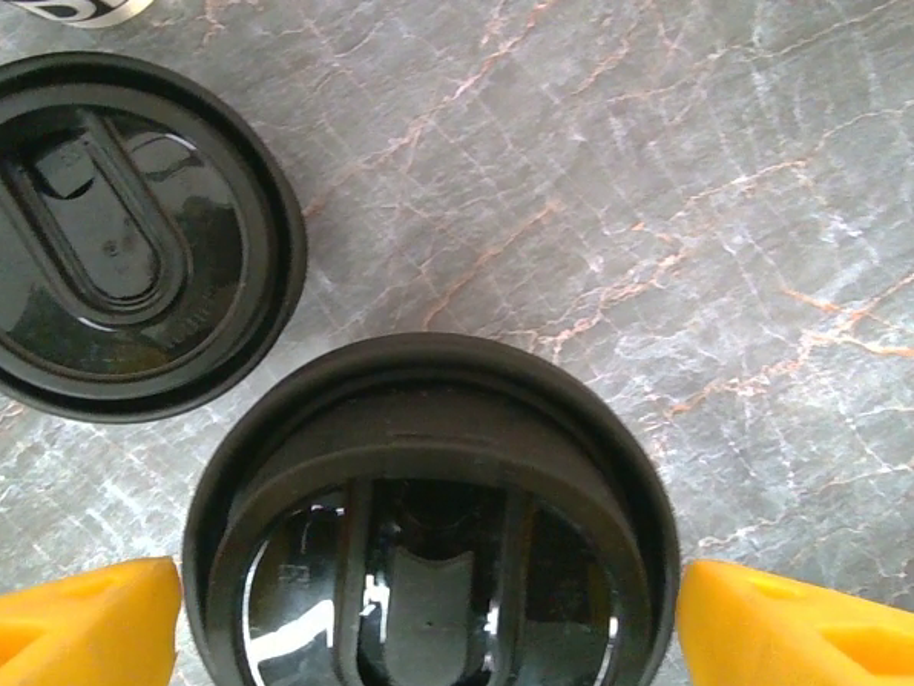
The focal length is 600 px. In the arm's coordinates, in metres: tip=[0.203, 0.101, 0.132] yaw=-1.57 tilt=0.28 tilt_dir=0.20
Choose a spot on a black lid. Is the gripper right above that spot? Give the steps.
Black lid: pixel (118, 226)
Spot straight below the gripper: (431, 589)
Offset right in the picture ~ -0.073 m
Offset up in the picture ~ 0.058 m
Picture right, in the arm's axes = (cos(yaw), sin(yaw)) = (cos(-1.57), sin(-1.57)) = (0.001, -1.000)
Picture up, in the arm's axes = (-sin(yaw), cos(yaw)) = (1.000, 0.001)
Move = offset right * picture right + offset up * picture up = -0.073 * (0.001, -1.000) + 0.058 * (1.000, 0.001) = (0.058, 0.073) m
Goal = tip + move = (0.203, 0.101) + (0.058, 0.073) = (0.261, 0.174) m
Length of the move = sqrt(0.058**2 + 0.073**2) = 0.093 m
Lined up (within 0.02 m)? 0.093 >= 0.02, so no
